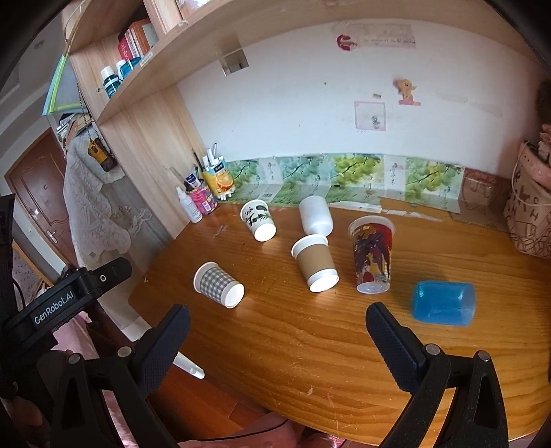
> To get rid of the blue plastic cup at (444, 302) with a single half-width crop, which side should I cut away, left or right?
Right.
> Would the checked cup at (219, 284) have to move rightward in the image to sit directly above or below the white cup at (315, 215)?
Yes.
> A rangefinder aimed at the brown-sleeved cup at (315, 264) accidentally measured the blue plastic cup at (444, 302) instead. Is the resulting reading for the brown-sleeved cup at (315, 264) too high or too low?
Too low.
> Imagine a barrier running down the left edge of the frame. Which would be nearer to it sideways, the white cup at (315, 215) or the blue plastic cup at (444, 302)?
The white cup.
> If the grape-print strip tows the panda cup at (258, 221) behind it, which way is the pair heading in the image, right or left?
Right.
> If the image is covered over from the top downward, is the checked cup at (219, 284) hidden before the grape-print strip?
No.
